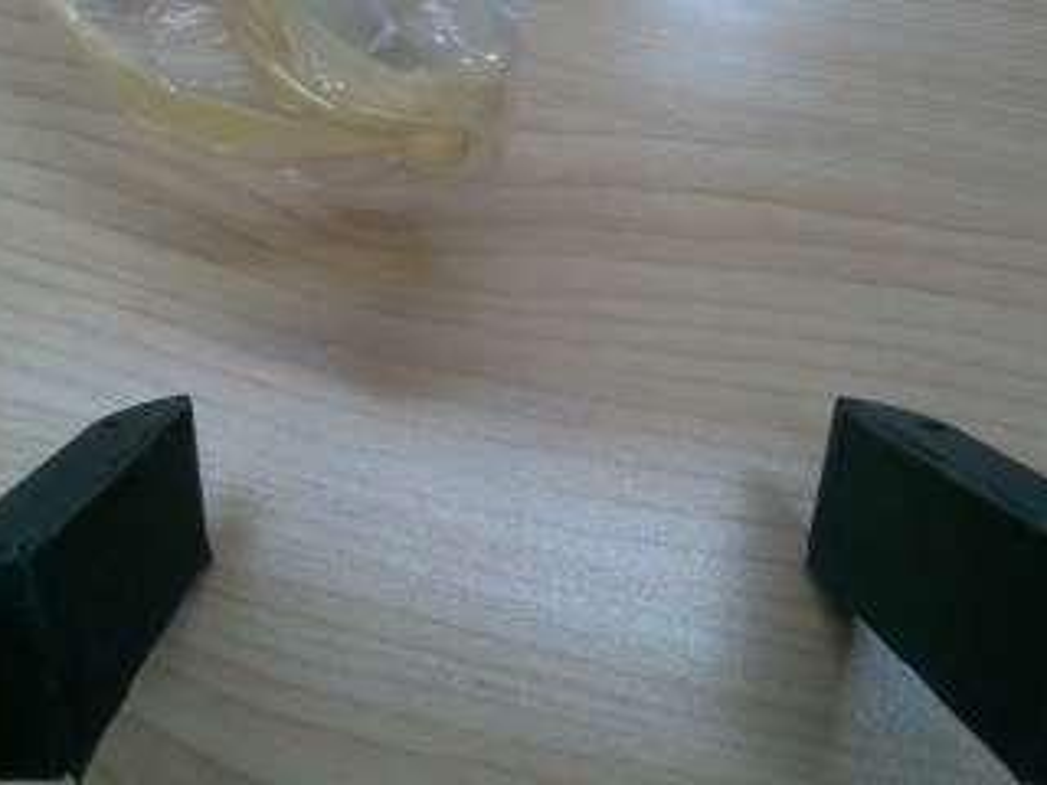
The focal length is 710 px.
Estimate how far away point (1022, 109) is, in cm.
14.1
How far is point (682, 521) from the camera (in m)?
0.103
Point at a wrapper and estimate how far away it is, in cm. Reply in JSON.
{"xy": [309, 76], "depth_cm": 10.5}
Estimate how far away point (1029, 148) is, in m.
0.136
